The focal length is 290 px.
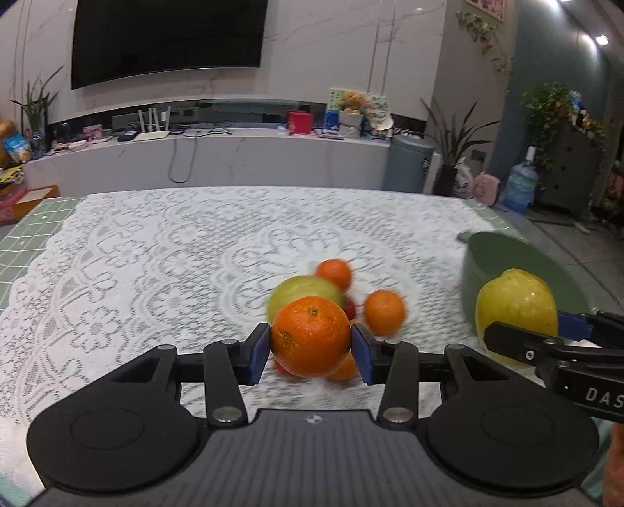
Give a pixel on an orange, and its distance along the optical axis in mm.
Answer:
(311, 341), 137 mm

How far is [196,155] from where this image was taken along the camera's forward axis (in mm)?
1436

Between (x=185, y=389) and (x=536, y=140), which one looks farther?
(x=536, y=140)

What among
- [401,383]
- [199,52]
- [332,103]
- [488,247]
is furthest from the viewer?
[332,103]

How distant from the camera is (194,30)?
1139 millimetres

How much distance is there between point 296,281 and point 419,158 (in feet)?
4.803

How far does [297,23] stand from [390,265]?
169.5cm

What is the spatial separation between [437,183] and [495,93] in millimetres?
1019

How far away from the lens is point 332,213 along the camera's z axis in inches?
20.47

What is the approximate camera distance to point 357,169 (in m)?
1.682

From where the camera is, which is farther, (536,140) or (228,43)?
(536,140)

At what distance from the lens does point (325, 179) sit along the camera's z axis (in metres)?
1.685

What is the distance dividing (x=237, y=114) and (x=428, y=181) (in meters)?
1.329

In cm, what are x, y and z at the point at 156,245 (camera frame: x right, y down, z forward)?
(-22.9, -2.3, 38.1)

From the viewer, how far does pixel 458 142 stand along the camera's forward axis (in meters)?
1.744

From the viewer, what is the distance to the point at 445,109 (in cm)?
179.4

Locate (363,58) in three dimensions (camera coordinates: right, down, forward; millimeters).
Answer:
(318, -1292, 1516)

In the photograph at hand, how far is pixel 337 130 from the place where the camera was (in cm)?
173.0
